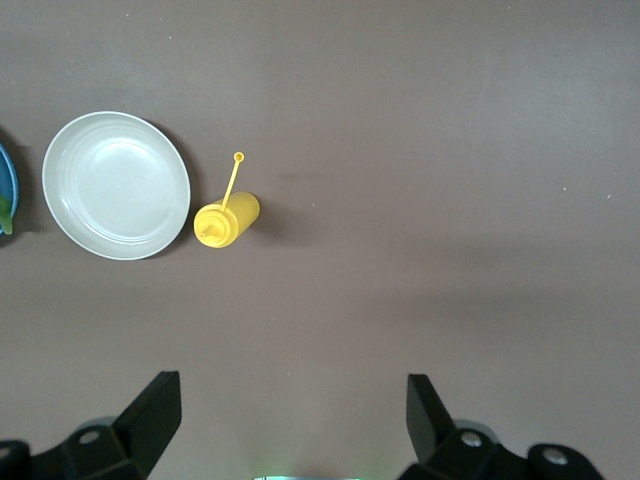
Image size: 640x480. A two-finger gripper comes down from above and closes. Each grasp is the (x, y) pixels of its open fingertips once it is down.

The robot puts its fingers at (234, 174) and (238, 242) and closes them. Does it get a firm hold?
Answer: No

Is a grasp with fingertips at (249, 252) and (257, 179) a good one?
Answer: No

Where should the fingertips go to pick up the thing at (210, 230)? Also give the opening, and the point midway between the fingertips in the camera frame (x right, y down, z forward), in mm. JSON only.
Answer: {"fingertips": [[215, 258], [218, 176]], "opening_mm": 87, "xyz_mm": [-110, -25, 404]}

